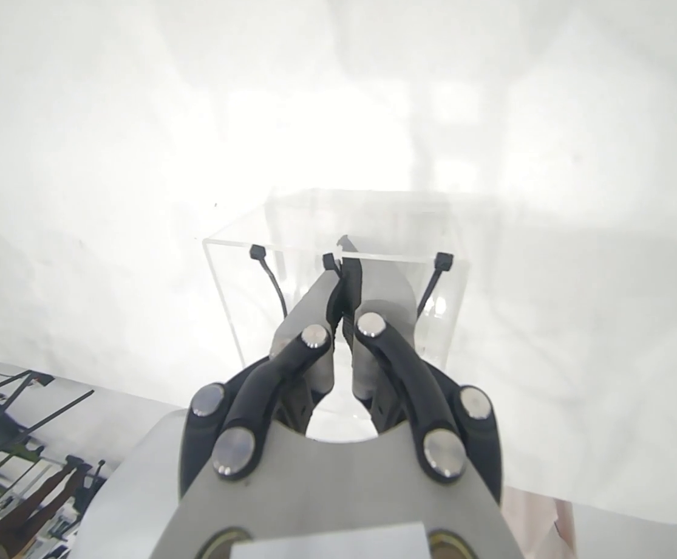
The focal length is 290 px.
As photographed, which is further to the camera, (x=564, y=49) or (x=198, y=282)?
(x=198, y=282)

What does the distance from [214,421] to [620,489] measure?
0.270 m

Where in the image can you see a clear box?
(229, 243)

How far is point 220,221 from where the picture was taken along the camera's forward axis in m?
0.145

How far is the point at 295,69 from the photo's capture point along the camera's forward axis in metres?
0.097

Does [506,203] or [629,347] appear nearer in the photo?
[506,203]

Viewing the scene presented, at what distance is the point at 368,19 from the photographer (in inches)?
3.30

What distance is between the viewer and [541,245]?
110mm

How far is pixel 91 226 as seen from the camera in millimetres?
173

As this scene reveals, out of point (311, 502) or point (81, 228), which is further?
point (81, 228)

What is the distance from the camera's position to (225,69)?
103 mm

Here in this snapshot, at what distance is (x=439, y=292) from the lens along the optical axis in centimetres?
13.5

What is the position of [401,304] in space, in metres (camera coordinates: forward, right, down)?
(0.100, 0.024, 0.009)

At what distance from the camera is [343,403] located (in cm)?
20.9

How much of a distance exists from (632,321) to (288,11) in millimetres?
188

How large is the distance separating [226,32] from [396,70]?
6.4cm

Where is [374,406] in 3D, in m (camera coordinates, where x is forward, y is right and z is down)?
(0.093, 0.013, 0.042)

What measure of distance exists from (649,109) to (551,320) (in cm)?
8.8
